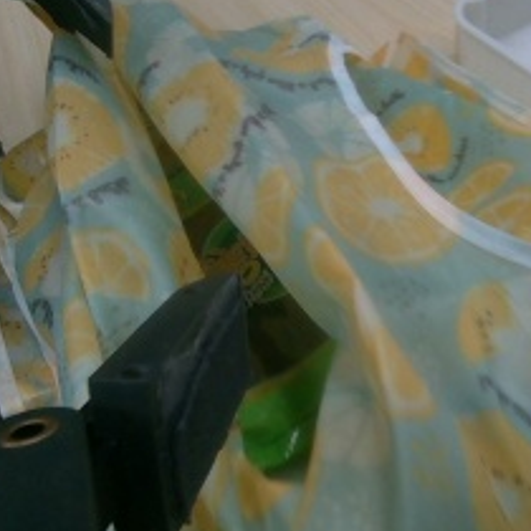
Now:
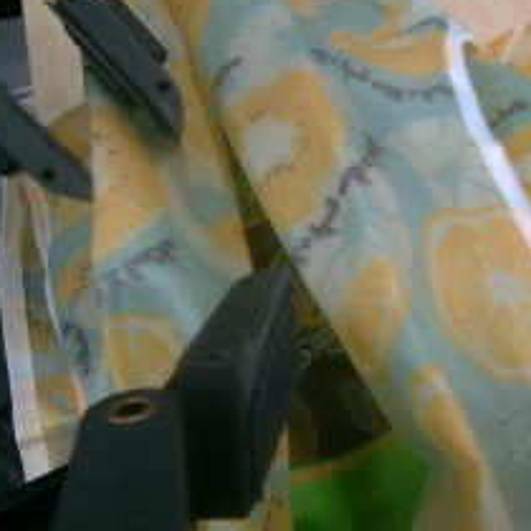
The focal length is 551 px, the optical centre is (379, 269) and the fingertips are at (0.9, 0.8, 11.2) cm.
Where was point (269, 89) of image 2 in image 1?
[183, 79]
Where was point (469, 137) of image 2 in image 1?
[349, 112]
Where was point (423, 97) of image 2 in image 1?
[311, 87]
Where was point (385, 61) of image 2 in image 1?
[277, 64]
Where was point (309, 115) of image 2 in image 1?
[216, 89]
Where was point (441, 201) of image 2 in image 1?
[329, 153]
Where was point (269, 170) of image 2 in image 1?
[188, 135]
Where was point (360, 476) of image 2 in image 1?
[294, 390]
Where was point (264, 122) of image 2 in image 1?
[181, 102]
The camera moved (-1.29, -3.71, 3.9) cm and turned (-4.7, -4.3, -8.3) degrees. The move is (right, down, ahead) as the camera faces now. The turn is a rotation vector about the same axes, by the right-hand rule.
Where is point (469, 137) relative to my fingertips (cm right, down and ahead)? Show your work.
Match in image 1: (349, 112)
Lens distortion: small
Without the rotation = (349, 112) rotated by (4.7, 4.3, 8.3) degrees = (417, 62)
Shift in y = 62 - 137 = -75 px
Pixels from centre = 62 - 269 = -207 px
Depth = (focal length * move down - pixels from centre * move ahead) / shift = (551 * (-3.71) - (-207) * 3.9) / (-75) = (-2044.21 - (-807.3)) / (-75) = -1236.91 / (-75) = 16.5 cm
Right of the camera = (x - centre x) * depth / focal length = (469 - 379) * 16.5 / 551 = 2.7 cm
Down from the camera = (y - centre y) * depth / focal length = (137 - 269) * 16.5 / 551 = -4.0 cm
Offset = (right, down, depth) - fingertips = (2.7, -4.0, 16.5) - (0.9, 0.8, 11.2) = (1.8, -4.8, 5.3) cm
Would the fingertips close on that exact spot? no
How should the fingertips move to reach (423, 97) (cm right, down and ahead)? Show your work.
Match in image 1: (311, 87)
Lens distortion: small
Without the rotation = (311, 87) rotated by (4.7, 4.3, 8.3) degrees = (382, 31)
Shift in y = 31 - 97 = -66 px
Pixels from centre = 31 - 269 = -238 px
Depth = (focal length * move down - pixels from centre * move ahead) / shift = (551 * (-3.71) - (-238) * 3.9) / (-66) = (-2044.21 - (-928.2)) / (-66) = -1116.01 / (-66) = 16.9 cm
Right of the camera = (x - centre x) * depth / focal length = (423 - 379) * 16.9 / 551 = 1.3 cm
Down from the camera = (y - centre y) * depth / focal length = (97 - 269) * 16.9 / 551 = -5.3 cm
Offset = (right, down, depth) - fingertips = (1.3, -5.3, 16.9) - (0.9, 0.8, 11.2) = (0.4, -6.1, 5.7) cm
Would the fingertips close on that exact spot? no
